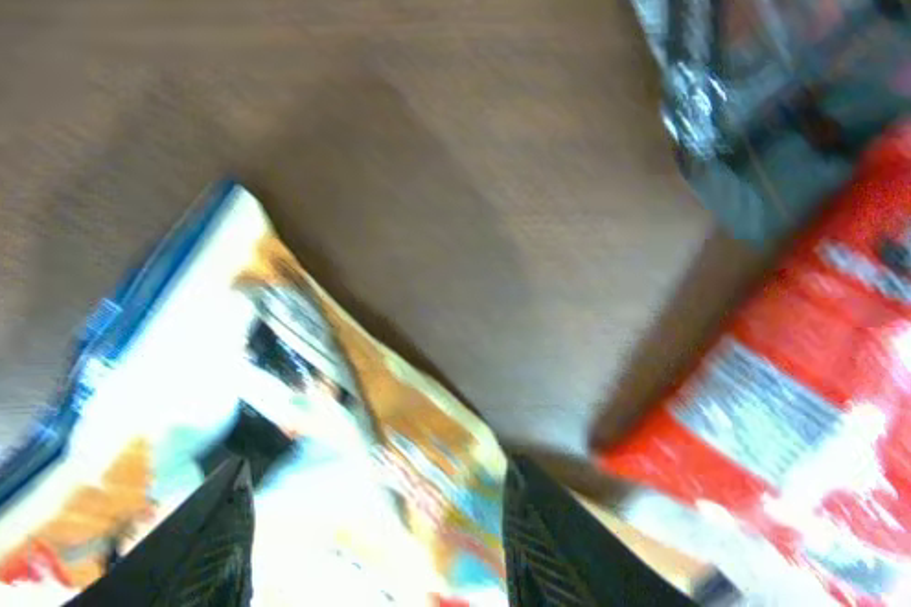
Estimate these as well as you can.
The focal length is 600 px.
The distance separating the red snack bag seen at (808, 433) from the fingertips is six inches.
